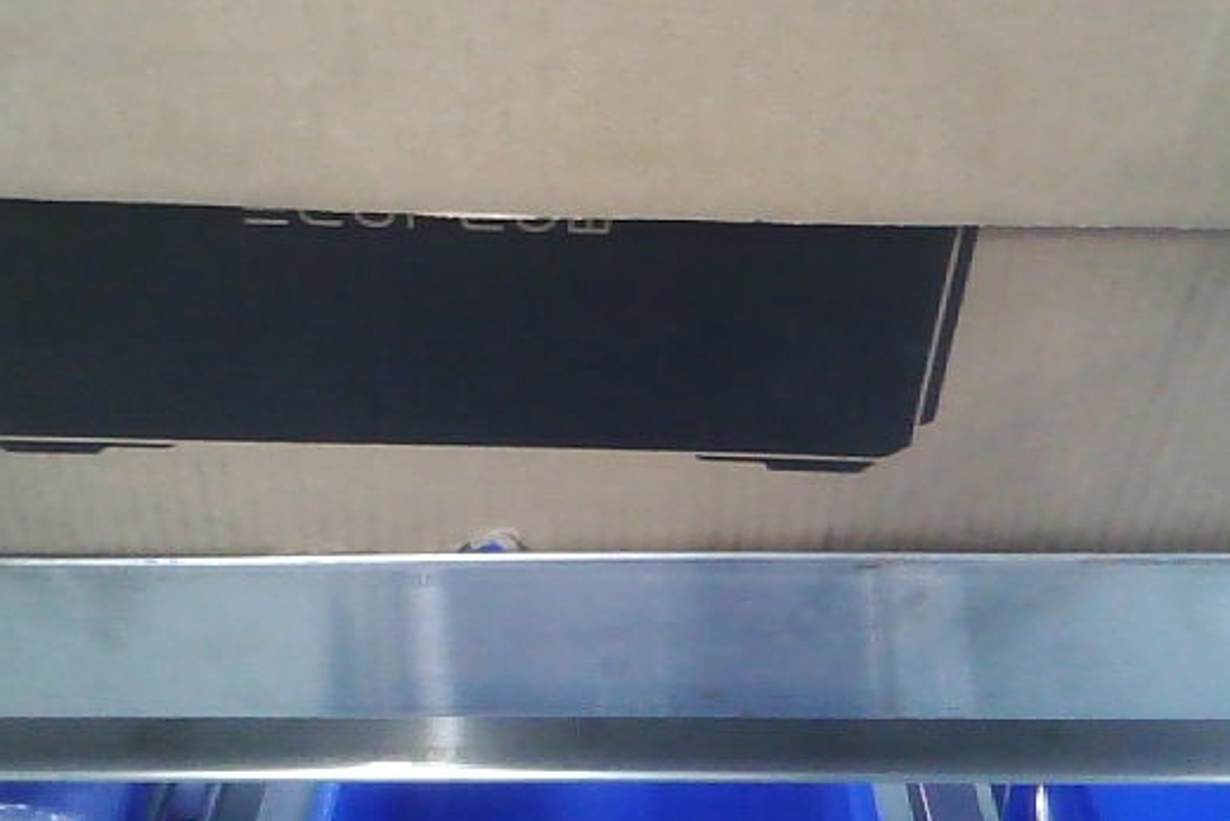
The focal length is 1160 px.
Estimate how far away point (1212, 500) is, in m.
0.312
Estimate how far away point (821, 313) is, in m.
0.280
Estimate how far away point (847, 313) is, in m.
0.280
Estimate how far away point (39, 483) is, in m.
0.305
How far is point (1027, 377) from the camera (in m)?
0.291
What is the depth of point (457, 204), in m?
0.249
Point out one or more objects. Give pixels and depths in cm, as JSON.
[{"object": "large brown cardboard box", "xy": [535, 131], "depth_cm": 24.0}, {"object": "metal shelf front rail", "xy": [308, 656], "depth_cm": 33.7}]
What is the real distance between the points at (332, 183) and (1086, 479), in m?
0.207
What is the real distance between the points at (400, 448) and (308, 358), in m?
0.035
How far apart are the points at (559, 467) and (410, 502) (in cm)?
4.2
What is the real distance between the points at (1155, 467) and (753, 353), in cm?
11.3
